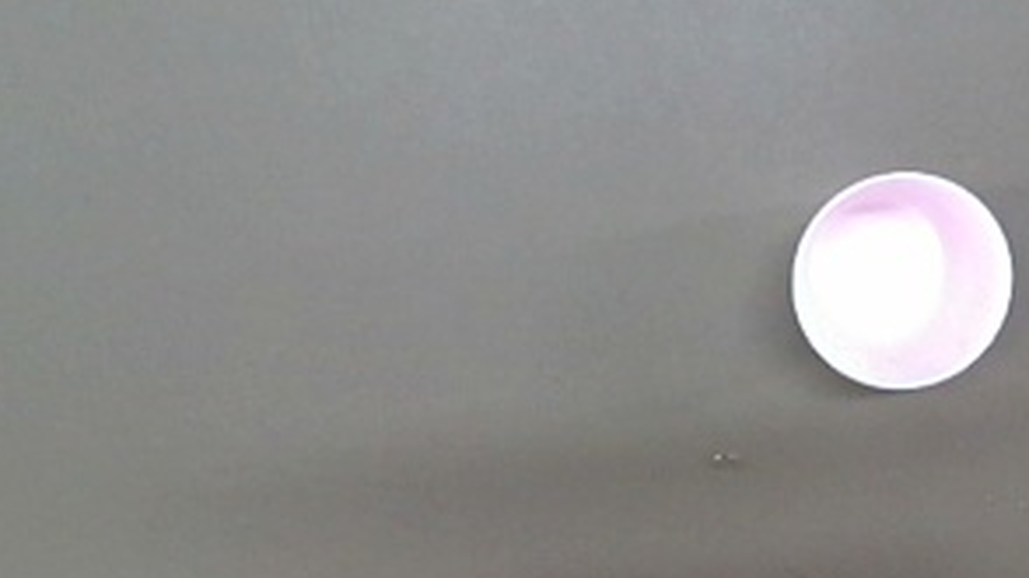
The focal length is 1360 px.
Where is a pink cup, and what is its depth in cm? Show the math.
Pixel: (901, 278)
Edge pixels: (792, 281), (1013, 281)
Size in the image = 1013 − 792 = 221 px
True size ≈ 8.6 cm
Distance from the camera = focal length × true size / size in the image = 1360 × 8.6 / 221 = 52.9 cm
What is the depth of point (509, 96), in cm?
54.7
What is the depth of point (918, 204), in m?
0.54
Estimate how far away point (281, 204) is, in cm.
55.3
